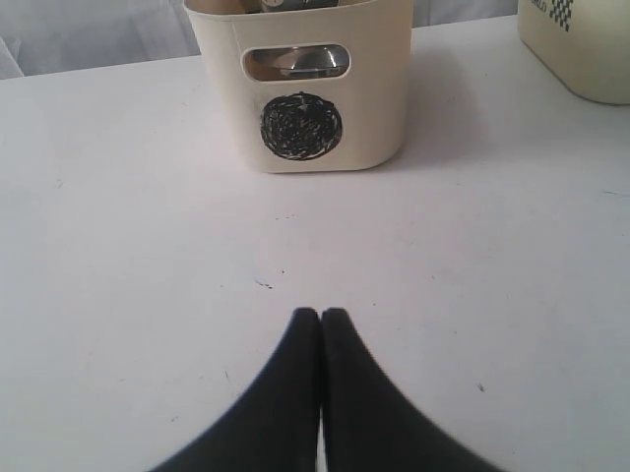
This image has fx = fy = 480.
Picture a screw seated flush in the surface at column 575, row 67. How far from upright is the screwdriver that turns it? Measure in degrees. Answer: around 82 deg
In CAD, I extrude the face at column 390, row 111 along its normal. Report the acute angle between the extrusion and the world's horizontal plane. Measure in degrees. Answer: around 6 deg
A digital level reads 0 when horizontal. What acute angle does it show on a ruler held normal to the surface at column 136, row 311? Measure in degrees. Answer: around 90 deg
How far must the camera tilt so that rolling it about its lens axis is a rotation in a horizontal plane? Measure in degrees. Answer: around 49 deg
